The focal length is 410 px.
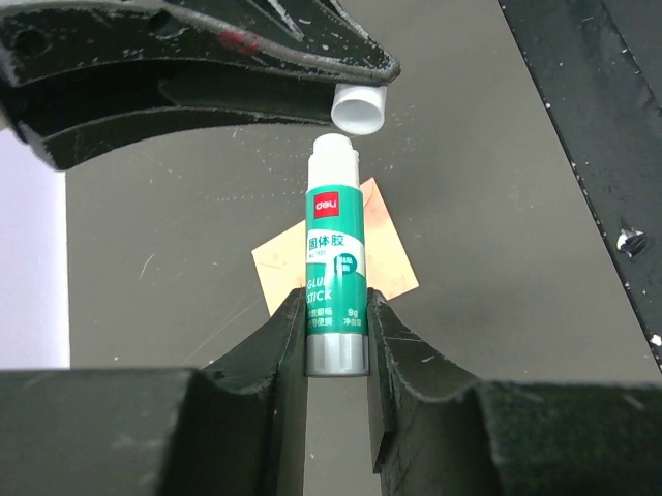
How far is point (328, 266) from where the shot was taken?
123 mm

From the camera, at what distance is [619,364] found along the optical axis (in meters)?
0.270

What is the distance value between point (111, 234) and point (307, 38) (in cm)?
57.3

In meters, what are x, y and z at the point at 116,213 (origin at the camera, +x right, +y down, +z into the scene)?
(-0.333, -0.054, 0.608)

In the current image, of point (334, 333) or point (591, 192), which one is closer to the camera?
point (334, 333)

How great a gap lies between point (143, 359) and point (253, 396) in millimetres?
545

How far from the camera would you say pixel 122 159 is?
621 millimetres

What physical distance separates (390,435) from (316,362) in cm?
4.8

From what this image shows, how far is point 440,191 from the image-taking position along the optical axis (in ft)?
1.157

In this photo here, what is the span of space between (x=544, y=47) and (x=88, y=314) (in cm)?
67.0

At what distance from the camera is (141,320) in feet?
1.770

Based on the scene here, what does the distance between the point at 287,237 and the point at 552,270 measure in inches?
9.93

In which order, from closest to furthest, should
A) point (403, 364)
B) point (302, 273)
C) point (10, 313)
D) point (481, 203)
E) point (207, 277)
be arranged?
point (403, 364) → point (481, 203) → point (302, 273) → point (207, 277) → point (10, 313)

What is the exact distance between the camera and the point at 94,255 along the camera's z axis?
62.2cm

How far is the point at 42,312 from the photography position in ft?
2.094

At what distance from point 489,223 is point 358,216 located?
226 mm

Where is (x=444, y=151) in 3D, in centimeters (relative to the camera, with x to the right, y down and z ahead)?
(9.5, -8.6, 35.6)

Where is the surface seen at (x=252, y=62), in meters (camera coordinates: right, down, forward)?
(-0.028, -0.062, 0.134)

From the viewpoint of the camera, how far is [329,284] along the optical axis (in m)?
0.122

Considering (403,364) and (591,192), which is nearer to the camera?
(403,364)

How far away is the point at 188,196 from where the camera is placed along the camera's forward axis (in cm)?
52.4

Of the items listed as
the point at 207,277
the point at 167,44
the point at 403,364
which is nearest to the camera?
the point at 403,364

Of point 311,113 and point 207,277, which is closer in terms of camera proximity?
point 311,113
